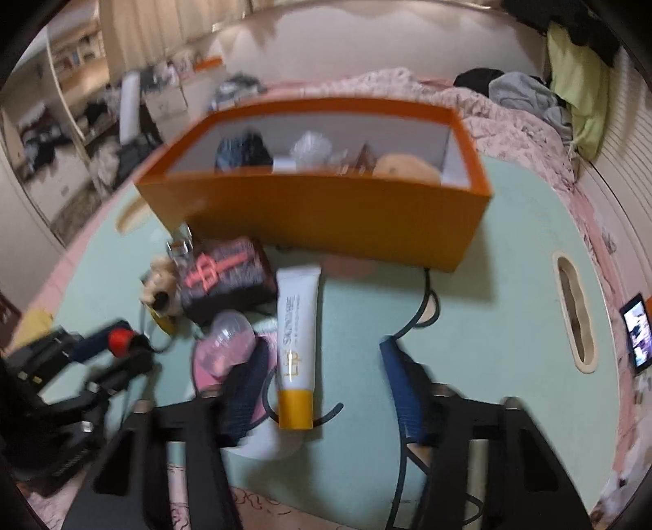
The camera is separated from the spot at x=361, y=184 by 11.0 centimetres.
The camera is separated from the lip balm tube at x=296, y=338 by 12.3 centimetres.
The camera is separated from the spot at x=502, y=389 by 10.7 centimetres.
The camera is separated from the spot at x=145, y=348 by 13.3 centimetres.
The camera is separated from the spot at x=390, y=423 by 10.9 centimetres.
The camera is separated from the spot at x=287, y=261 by 16.9 centimetres.
